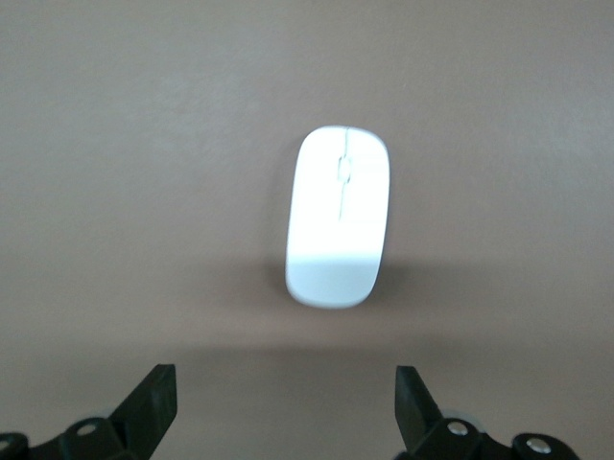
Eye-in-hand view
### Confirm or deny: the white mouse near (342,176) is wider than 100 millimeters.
no

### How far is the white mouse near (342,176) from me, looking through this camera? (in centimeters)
Roughly 22.4 centimeters from the viewpoint.

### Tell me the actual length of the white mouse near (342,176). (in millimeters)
Somewhere around 113 millimeters.

